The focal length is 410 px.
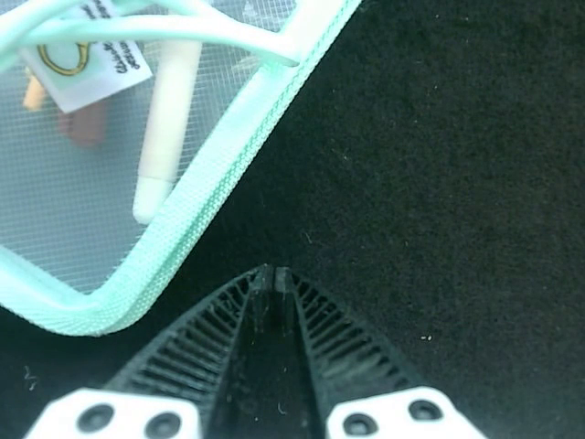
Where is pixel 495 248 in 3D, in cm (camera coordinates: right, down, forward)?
(7.4, 1.2, 15.0)

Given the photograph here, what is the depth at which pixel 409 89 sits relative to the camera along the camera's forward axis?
15.8 centimetres

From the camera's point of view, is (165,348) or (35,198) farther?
(35,198)

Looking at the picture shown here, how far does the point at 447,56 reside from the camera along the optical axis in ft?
0.52

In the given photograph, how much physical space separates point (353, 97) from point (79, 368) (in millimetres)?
146

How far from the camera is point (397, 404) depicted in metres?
0.08

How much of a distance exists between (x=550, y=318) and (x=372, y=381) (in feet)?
0.31

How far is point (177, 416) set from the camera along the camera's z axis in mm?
75

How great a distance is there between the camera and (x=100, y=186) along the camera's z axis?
0.16 meters

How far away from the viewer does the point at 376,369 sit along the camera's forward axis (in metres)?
0.09

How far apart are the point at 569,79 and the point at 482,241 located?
2.72 inches

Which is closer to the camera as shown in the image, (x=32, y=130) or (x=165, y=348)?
(x=165, y=348)

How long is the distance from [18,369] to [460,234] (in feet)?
0.57

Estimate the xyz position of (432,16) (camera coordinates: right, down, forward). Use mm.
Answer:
(55, -76, 160)

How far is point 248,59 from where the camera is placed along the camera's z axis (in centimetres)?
16.2

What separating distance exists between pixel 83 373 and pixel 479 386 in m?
0.14

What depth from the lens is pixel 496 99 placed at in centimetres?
15.5

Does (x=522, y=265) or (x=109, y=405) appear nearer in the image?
(x=109, y=405)

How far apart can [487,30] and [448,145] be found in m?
0.05

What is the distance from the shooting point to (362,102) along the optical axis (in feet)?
0.52

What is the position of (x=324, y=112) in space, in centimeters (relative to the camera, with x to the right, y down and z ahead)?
(1.4, -3.9, 16.0)
